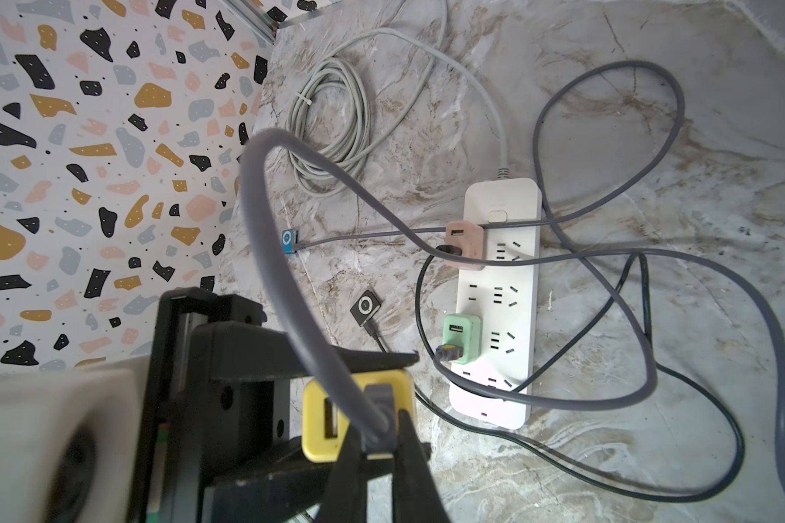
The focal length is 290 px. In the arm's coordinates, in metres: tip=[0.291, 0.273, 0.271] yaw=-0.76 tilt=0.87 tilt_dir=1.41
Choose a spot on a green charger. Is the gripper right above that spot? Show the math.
Green charger: pixel (461, 337)
Where the gripper would land: (515, 365)
Offset right in the picture ≈ -0.035 m
Offset up in the picture ≈ 0.024 m
Picture right, in the arm's axes = (cos(yaw), sin(yaw)) = (cos(-0.76), sin(-0.76)) = (0.725, -0.689)
Picture up, in the arm's axes = (-sin(yaw), cos(yaw)) = (0.689, 0.725)
Move = offset right * picture right + offset up * picture up = -0.035 * (0.725, -0.689) + 0.024 * (0.689, 0.725) = (-0.009, 0.042) m
Goal = tip + move = (0.291, 0.273) + (-0.009, 0.042) = (0.282, 0.315) m
Length of the move = sqrt((-0.009)^2 + 0.042^2) = 0.043 m
Lined up (within 0.02 m)? 0.043 >= 0.02, so no
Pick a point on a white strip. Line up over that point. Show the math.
White strip: pixel (518, 290)
Where the gripper would land: (515, 365)
Offset right in the picture ≈ 0.009 m
Offset up in the picture ≈ 0.066 m
Picture right, in the arm's axes = (cos(yaw), sin(yaw)) = (cos(-0.76), sin(-0.76)) = (0.725, -0.689)
Picture up, in the arm's axes = (-sin(yaw), cos(yaw)) = (0.689, 0.725)
Move = offset right * picture right + offset up * picture up = 0.009 * (0.725, -0.689) + 0.066 * (0.689, 0.725) = (0.052, 0.042) m
Goal = tip + move = (0.291, 0.273) + (0.052, 0.042) = (0.343, 0.315) m
Length of the move = sqrt(0.052^2 + 0.042^2) = 0.067 m
Lined up to begin with (within 0.02 m)? 0.067 >= 0.02, so no
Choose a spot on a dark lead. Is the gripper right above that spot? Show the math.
Dark lead: pixel (371, 327)
Where the gripper would land: (515, 365)
Offset right in the picture ≈ -0.180 m
Offset up in the picture ≈ 0.031 m
Picture right, in the arm's axes = (cos(yaw), sin(yaw)) = (cos(-0.76), sin(-0.76)) = (0.725, -0.689)
Picture up, in the arm's axes = (-sin(yaw), cos(yaw)) = (0.689, 0.725)
Move = offset right * picture right + offset up * picture up = -0.180 * (0.725, -0.689) + 0.031 * (0.689, 0.725) = (-0.109, 0.146) m
Goal = tip + move = (0.291, 0.273) + (-0.109, 0.146) = (0.182, 0.419) m
Length of the move = sqrt((-0.109)^2 + 0.146^2) = 0.182 m
Lined up (within 0.02 m)? 0.182 >= 0.02, so no
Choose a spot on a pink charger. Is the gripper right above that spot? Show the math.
Pink charger: pixel (463, 238)
Where the gripper would land: (515, 365)
Offset right in the picture ≈ -0.026 m
Offset up in the picture ≈ 0.107 m
Picture right, in the arm's axes = (cos(yaw), sin(yaw)) = (cos(-0.76), sin(-0.76)) = (0.725, -0.689)
Picture up, in the arm's axes = (-sin(yaw), cos(yaw)) = (0.689, 0.725)
Move = offset right * picture right + offset up * picture up = -0.026 * (0.725, -0.689) + 0.107 * (0.689, 0.725) = (0.055, 0.095) m
Goal = tip + move = (0.291, 0.273) + (0.055, 0.095) = (0.346, 0.368) m
Length of the move = sqrt(0.055^2 + 0.095^2) = 0.110 m
Lined up (within 0.02 m)? 0.110 >= 0.02, so no
